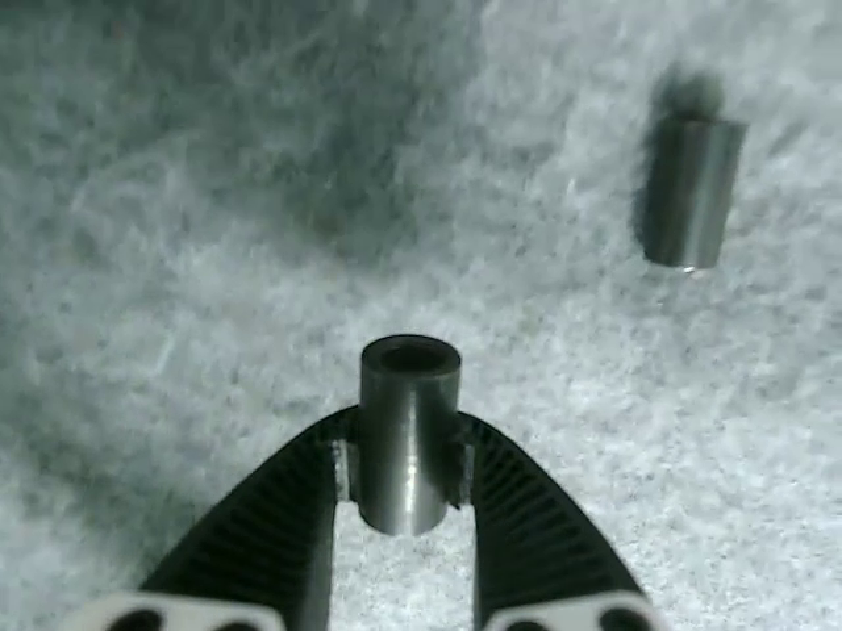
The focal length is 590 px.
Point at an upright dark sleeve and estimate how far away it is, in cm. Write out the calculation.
Position in the image: (411, 426)
Endpoints: (397, 335), (408, 534)
Apparent size = sqrt((408 - 397)**2 + (534 - 335)**2) = 199 px
Physical size ~ 3.7 cm
Depth = focal length * physical size / apparent size = 590 * 3.7 / 199 = 11.0 cm
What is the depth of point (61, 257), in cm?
15.7
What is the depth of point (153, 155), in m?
0.148
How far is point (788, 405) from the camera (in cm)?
17.2
